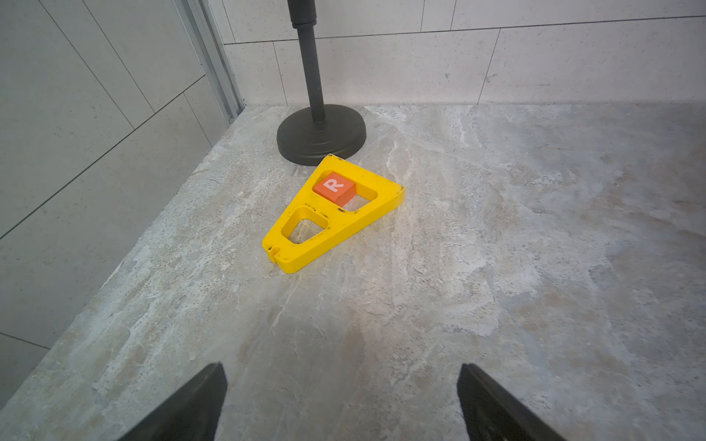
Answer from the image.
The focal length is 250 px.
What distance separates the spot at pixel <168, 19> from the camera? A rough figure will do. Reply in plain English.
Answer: Looking through the camera, the spot at pixel <168, 19> is about 31 cm away.
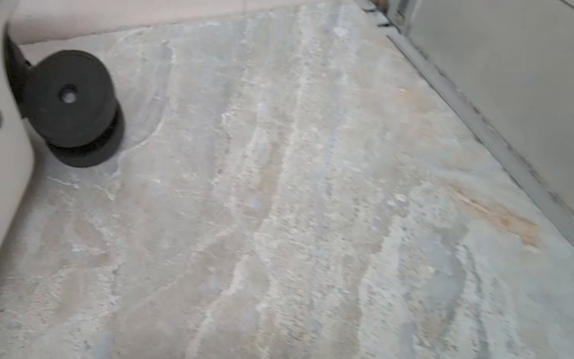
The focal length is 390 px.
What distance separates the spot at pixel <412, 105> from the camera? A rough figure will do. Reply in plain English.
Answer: Looking through the camera, the spot at pixel <412, 105> is about 33 cm away.
